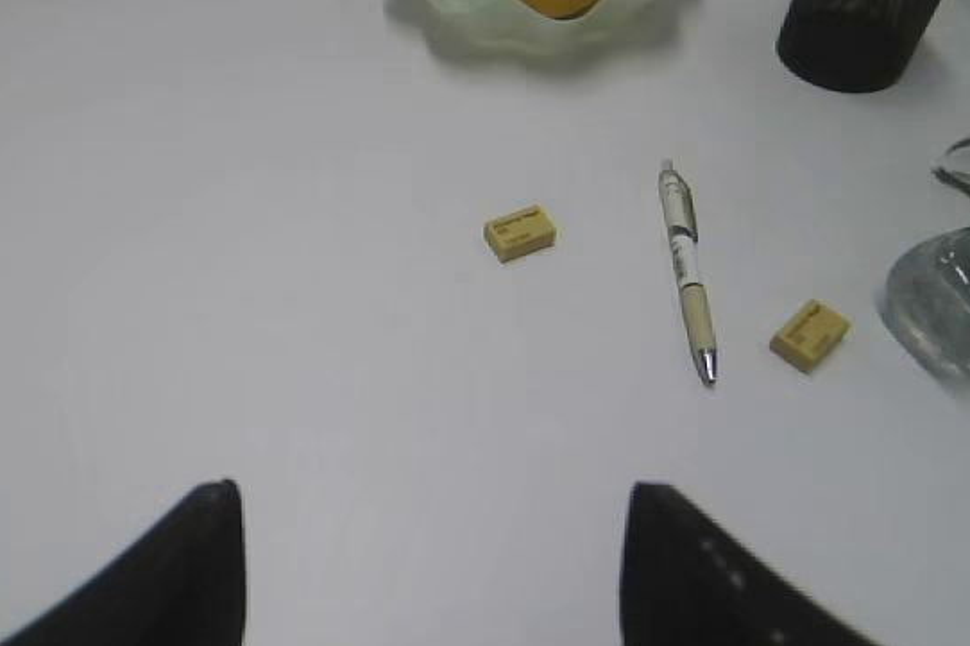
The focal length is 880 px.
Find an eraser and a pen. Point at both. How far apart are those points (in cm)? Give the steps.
Eraser: pixel (815, 331), depth ≈ 41.3 cm
Pen: pixel (675, 197), depth ≈ 47.2 cm
Gap in the image plane ≈ 8.4 cm
Depth gap = 47.2 - 41.3 = 5.9 cm
Distance = sqrt(gap in the image plane^2 + depth gap^2) = sqrt(8.4^2 + 5.9^2) = 10.3 cm
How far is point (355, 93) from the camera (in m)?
0.546
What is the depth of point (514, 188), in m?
0.491
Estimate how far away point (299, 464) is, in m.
0.384
